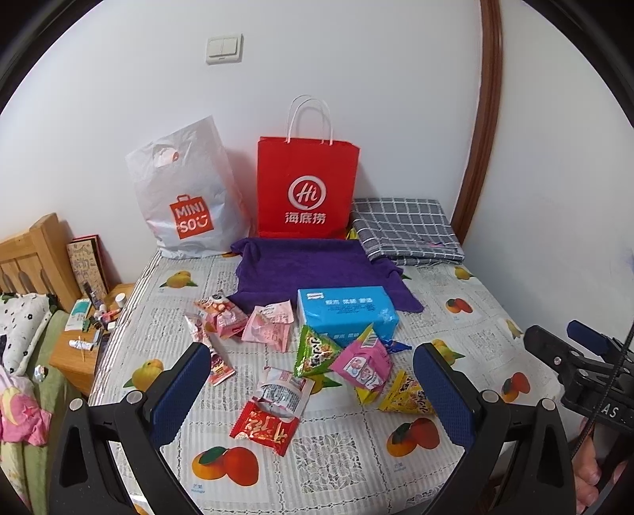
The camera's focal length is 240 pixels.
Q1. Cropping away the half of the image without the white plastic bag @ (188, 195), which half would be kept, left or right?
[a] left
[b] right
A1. [a]

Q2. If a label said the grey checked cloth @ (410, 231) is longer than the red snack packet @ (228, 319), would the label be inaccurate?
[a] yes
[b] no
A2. [b]

